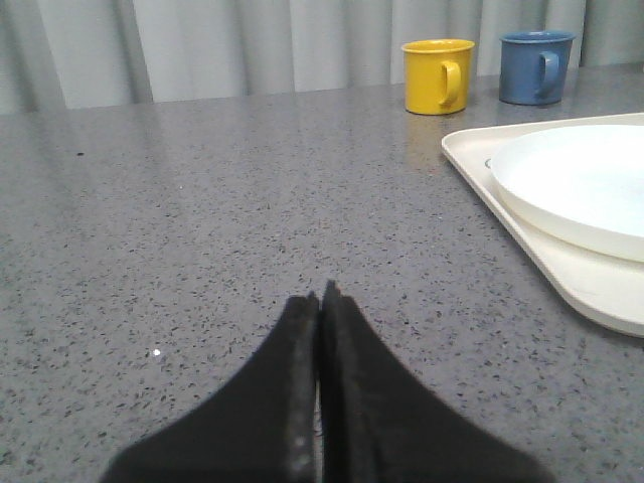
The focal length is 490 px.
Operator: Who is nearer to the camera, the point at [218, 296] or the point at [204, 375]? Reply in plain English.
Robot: I'd say the point at [204, 375].
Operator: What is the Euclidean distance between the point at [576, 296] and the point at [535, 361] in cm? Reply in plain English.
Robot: 4.0 centimeters
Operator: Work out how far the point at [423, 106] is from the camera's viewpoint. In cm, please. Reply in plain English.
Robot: 54.8 centimeters or so.
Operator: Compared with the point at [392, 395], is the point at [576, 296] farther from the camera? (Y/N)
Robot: Y
